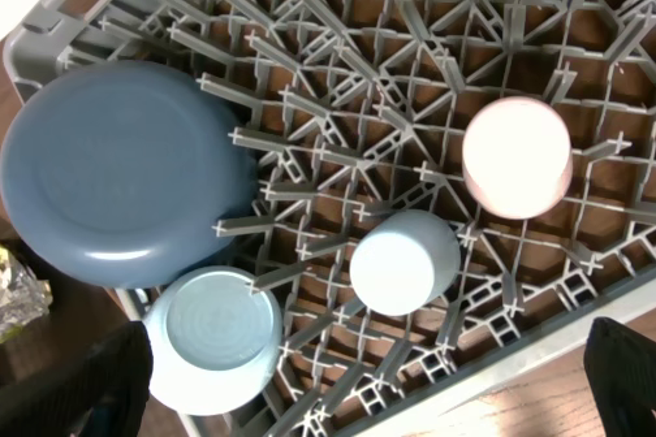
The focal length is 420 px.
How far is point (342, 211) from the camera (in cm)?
38.5
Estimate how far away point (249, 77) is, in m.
0.416
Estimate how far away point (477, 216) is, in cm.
34.7
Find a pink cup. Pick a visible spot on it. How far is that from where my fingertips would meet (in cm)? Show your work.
Where the fingertips would meet: pixel (369, 355), depth ≈ 9.5 cm
Pink cup: pixel (518, 145), depth ≈ 23.5 cm
Ahead = object depth - fingertip depth = 23.5 - 9.5 = 14.0 cm
Right of the fingertips ≈ 8.2 cm
Down from the fingertips ≈ -6.6 cm
Distance = √(ahead² + right² + down²) = √(14.0² + 8.2² + (-6.6)²) = 17.5 cm
